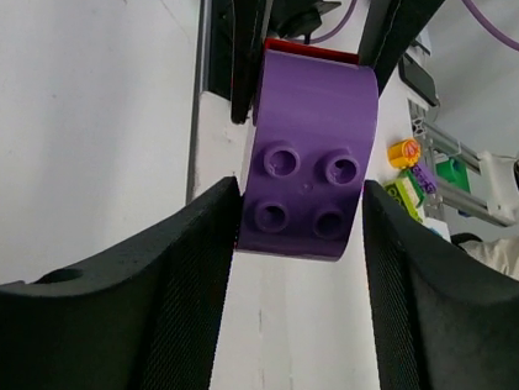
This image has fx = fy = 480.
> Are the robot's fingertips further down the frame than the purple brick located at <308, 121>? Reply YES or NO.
YES.
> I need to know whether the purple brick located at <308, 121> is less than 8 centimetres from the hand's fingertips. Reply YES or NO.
YES.
